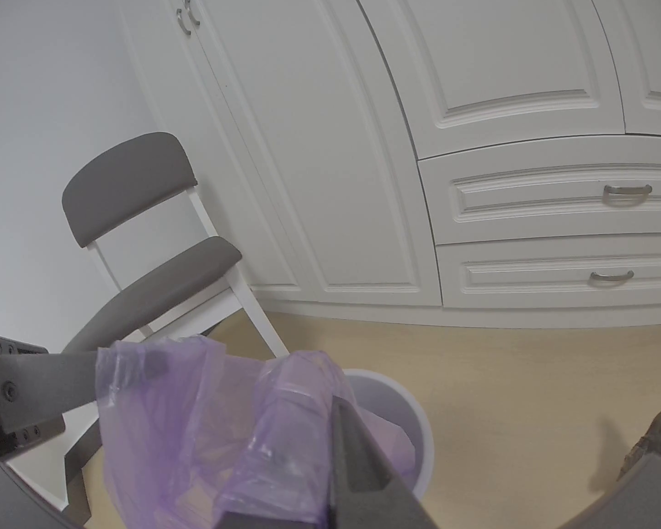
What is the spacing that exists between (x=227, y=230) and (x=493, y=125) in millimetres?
825

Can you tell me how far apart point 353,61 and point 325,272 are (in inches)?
20.93

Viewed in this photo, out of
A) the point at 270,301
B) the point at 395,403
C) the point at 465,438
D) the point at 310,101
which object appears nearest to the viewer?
the point at 395,403

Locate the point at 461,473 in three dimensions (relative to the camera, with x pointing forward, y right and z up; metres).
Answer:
(0.294, 0.237, -0.362)

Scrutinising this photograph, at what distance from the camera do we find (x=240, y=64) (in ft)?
1.46

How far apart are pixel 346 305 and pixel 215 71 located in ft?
2.57

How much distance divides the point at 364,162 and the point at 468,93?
0.23m

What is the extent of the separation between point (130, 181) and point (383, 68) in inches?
25.82

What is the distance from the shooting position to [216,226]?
2.761 ft

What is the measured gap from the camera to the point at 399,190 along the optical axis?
47.1cm

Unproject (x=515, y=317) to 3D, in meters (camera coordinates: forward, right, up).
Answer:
(0.490, 0.459, -0.125)

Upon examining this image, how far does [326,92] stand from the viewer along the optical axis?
418 millimetres

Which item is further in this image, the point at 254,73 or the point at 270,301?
the point at 270,301

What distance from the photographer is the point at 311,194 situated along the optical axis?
0.57 metres

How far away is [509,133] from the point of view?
12.42 inches

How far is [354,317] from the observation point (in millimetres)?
766

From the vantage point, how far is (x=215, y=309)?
34.8 cm

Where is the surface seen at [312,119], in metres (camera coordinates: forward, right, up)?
(0.463, -0.036, 0.312)

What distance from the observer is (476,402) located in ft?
1.31

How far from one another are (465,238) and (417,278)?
15.8 centimetres

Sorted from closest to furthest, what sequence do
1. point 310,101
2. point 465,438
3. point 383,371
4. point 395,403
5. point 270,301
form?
point 395,403, point 465,438, point 310,101, point 383,371, point 270,301

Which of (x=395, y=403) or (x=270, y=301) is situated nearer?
(x=395, y=403)
